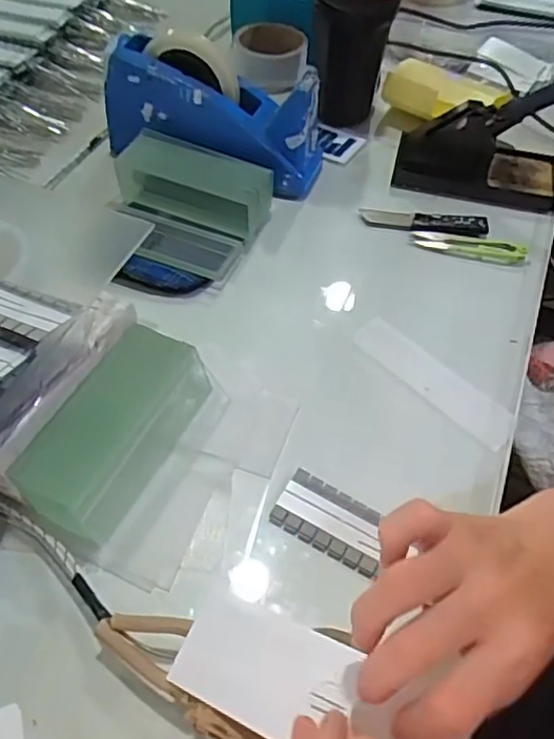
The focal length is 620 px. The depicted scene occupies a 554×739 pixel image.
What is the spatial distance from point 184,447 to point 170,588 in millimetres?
96

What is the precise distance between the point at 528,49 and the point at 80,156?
0.592 meters

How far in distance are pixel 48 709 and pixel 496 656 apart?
9.29 inches

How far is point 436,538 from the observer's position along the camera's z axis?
0.900 feet

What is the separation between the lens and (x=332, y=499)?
0.416 meters

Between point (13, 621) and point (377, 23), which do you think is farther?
point (377, 23)

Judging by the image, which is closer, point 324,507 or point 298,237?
point 324,507

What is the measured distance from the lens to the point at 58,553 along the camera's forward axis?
376 millimetres

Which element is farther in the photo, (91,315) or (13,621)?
(91,315)

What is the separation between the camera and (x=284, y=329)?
0.516 metres

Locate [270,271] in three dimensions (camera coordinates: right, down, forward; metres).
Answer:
(-0.006, -0.088, 0.559)

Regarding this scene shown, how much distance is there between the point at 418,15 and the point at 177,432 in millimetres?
758

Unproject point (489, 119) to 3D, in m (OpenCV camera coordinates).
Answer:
(0.205, -0.242, 0.600)

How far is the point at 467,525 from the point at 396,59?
0.679 metres

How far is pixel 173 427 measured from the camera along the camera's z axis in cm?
44.0

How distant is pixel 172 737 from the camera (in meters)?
0.332

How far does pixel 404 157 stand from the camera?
64.7 centimetres

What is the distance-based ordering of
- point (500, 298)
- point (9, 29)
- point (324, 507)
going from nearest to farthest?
1. point (324, 507)
2. point (500, 298)
3. point (9, 29)

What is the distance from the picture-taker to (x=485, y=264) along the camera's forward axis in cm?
57.0

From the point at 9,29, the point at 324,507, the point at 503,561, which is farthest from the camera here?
the point at 9,29

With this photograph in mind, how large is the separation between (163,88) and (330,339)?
0.290m

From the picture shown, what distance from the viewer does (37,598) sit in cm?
37.3

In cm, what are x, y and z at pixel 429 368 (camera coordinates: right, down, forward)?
(12.1, -0.1, 49.4)
